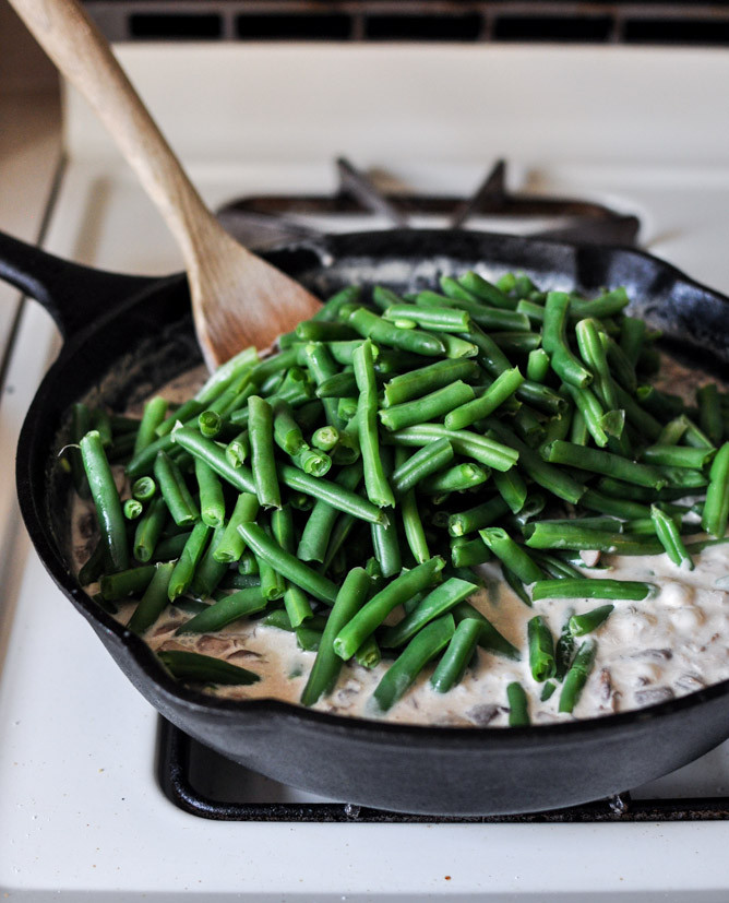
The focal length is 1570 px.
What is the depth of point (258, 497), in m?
0.515
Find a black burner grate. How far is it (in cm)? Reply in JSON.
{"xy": [405, 208], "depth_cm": 76.1}
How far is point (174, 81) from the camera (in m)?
0.772
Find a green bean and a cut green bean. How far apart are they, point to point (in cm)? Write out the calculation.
Green bean: pixel (369, 429), depth ≈ 51.8 cm
Cut green bean: pixel (105, 500), depth ≈ 52.9 cm
Difference across the image ≈ 9.2 cm
Depth difference = 52.9 - 51.8 = 1.1 cm
Distance = √(difference across the image² + depth difference²) = √(9.2² + 1.1²) = 9.3 cm
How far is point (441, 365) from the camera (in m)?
0.532
